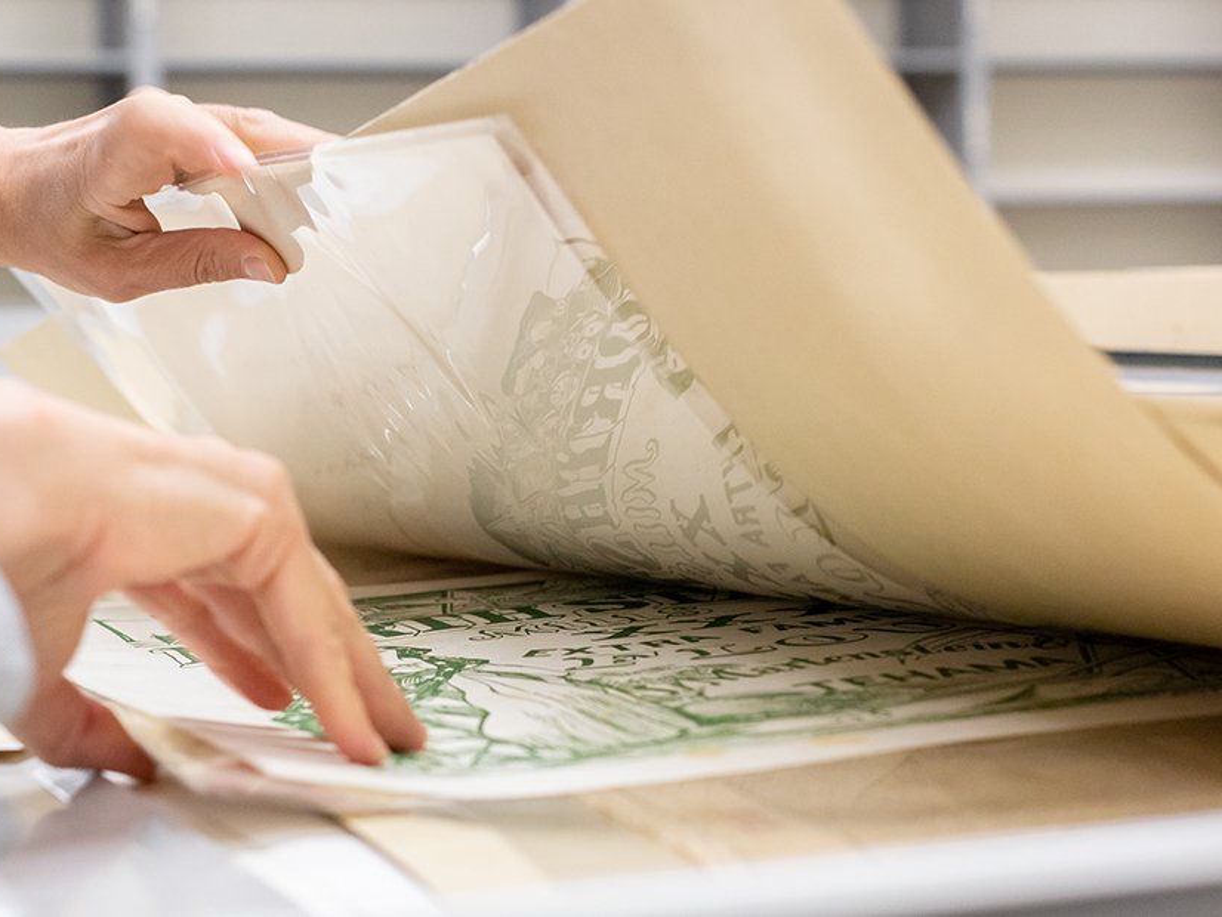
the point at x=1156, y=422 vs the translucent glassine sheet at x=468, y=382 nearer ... point at x=1156, y=422
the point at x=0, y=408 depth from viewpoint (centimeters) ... 56
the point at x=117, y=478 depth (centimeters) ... 57
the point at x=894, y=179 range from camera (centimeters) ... 55
